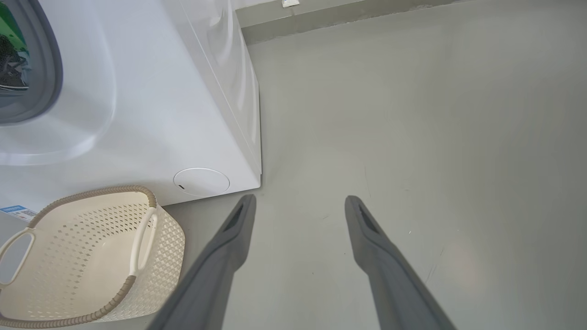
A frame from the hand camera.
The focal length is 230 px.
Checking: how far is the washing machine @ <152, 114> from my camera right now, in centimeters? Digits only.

31.1

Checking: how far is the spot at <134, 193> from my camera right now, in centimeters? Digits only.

41.4

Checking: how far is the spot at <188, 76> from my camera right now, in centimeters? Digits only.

27.4

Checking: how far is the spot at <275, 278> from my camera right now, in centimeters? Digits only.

41.1

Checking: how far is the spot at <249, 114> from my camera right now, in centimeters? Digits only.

50.9

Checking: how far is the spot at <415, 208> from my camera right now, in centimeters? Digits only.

43.4

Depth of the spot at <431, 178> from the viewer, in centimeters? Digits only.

46.3

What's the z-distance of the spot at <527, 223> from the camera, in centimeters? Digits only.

38.2

